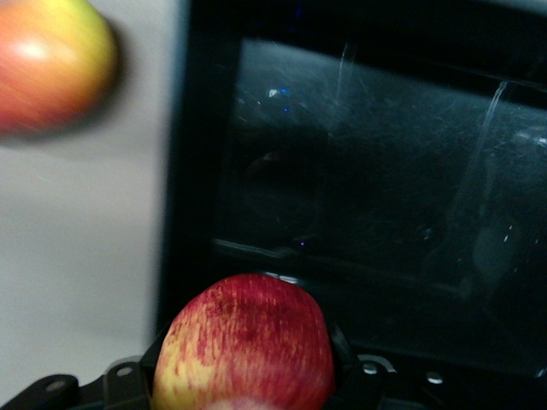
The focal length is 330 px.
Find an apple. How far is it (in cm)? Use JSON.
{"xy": [245, 346], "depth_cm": 11.1}
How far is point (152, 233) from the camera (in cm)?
24.5
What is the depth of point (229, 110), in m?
0.209
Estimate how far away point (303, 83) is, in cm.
20.2
